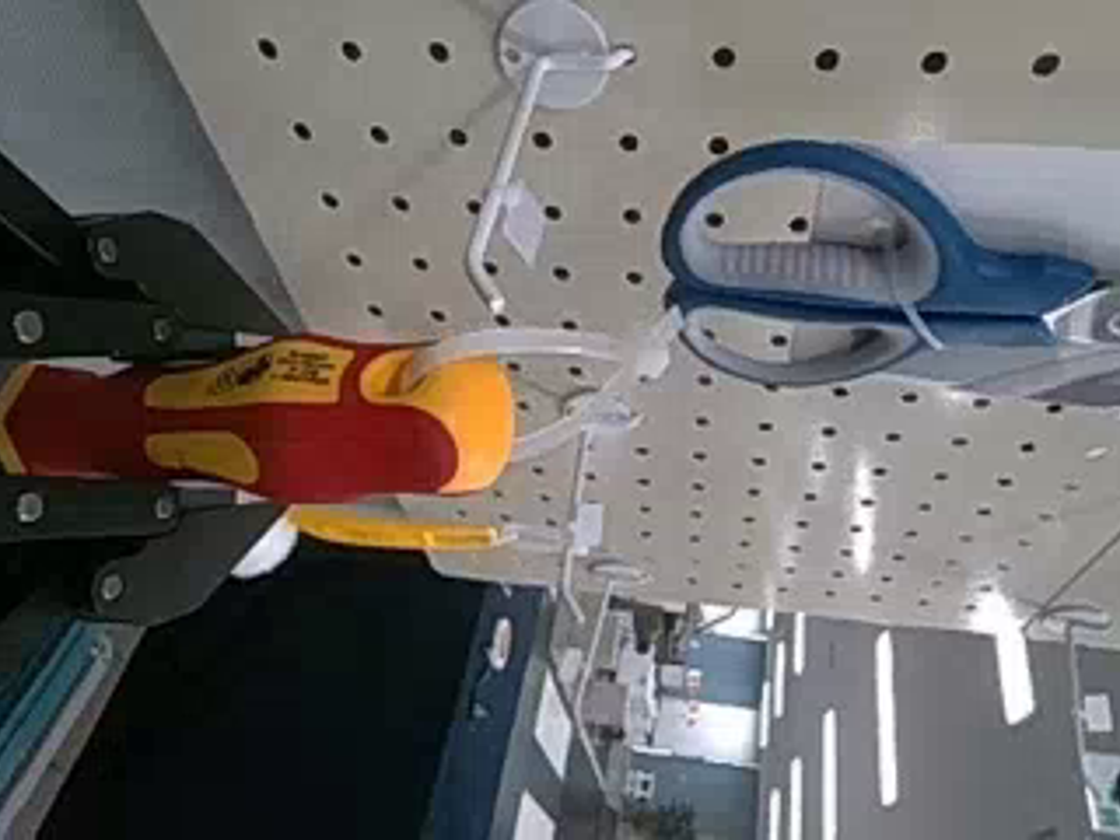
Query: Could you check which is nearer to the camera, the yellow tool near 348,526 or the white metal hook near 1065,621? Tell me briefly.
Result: The nearer one is the yellow tool.
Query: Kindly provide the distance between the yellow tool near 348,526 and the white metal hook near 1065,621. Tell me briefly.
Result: Somewhere around 16.6 inches.
